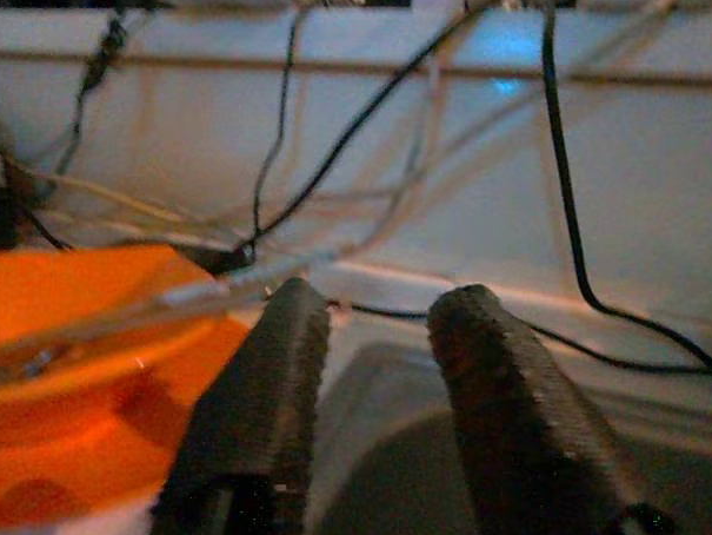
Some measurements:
Prompt: The surface at (78, 239) is how far from the camera? Use cm.
Response: 47.4cm.

Prompt: Checking: how far is the surface at (609, 311) from my camera right now? Use cm.
Response: 29.1cm.

Prompt: Please determine how far apart the surface at (499, 163) and the surface at (609, 311) are. Use cm.
Response: 12.6cm.

Prompt: In three-dimensional space, how far apart are the surface at (358, 461) and the surface at (347, 294)? Use cm.
Response: 18.5cm.

Prompt: What's the range from the camera to the surface at (358, 461)? Use cm.
Response: 23.8cm.

